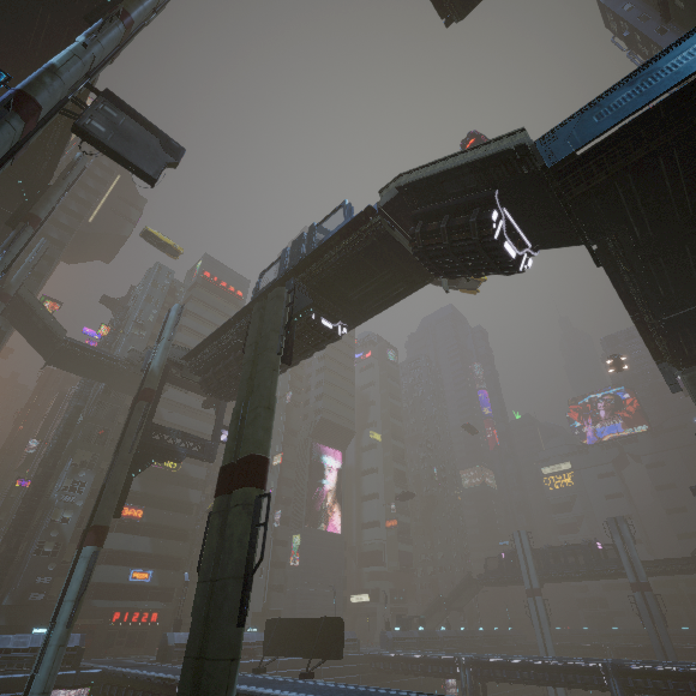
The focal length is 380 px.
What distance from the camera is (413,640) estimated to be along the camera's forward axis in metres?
52.9

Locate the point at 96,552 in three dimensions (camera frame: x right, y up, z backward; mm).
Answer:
(-13622, -11082, -21008)

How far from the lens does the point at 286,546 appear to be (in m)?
60.6

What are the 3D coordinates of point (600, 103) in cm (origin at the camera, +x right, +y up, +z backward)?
(734, 710, -1107)

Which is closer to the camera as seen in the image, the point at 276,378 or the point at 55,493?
the point at 276,378

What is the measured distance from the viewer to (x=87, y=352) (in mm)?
42322

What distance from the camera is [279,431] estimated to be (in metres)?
66.7

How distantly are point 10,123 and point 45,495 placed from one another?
42.9 m

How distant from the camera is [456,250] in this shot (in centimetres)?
1512

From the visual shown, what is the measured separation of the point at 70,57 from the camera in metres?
14.4

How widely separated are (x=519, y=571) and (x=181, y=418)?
56583 mm

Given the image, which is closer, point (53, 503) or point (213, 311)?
point (53, 503)

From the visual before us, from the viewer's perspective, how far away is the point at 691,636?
70602 mm

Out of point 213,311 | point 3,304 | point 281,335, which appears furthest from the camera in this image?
point 213,311

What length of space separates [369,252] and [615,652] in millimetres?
89834

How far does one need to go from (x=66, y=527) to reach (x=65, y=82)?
42.3 meters

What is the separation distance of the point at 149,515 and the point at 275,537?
70.8 ft

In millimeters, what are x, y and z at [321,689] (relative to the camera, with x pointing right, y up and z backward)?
(-1264, -15996, -17933)

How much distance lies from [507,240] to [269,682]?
24.8 metres

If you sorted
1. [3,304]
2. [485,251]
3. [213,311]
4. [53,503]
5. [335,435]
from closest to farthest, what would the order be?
[485,251]
[3,304]
[53,503]
[213,311]
[335,435]

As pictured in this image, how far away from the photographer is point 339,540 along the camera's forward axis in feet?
211

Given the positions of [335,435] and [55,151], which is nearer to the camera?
[55,151]

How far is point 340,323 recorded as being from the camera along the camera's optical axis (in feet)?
74.2
